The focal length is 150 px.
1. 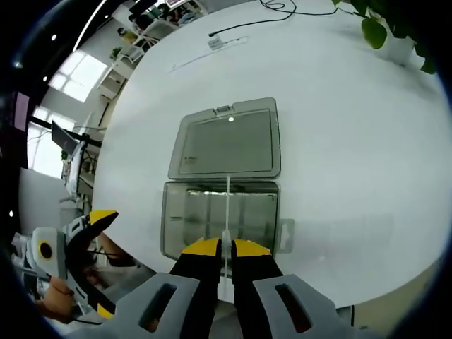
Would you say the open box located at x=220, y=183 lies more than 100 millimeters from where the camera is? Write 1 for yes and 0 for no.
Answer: 1
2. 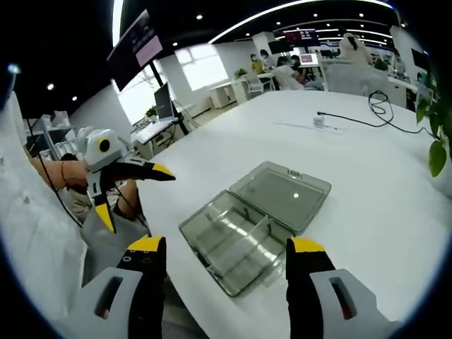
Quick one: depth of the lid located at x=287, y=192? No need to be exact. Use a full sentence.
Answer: The lid located at x=287, y=192 lies at roughly 256 millimeters from the camera.
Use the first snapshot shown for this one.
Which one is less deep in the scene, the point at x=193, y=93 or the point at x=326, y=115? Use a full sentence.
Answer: Depth-wise, of the point at x=193, y=93 and the point at x=326, y=115, the nearer is the point at x=326, y=115.
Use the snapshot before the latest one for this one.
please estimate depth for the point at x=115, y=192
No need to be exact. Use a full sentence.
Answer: The point at x=115, y=192 has a depth from the camera of 381 millimeters.
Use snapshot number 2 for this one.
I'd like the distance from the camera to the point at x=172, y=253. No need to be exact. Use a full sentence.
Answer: From the look of it, the point at x=172, y=253 is 259 millimeters from the camera.
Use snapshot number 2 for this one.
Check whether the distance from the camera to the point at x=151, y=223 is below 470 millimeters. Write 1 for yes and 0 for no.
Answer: 1
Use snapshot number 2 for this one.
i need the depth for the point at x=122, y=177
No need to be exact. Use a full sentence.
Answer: Seen from the camera, the point at x=122, y=177 lies at a depth of 252 millimeters.
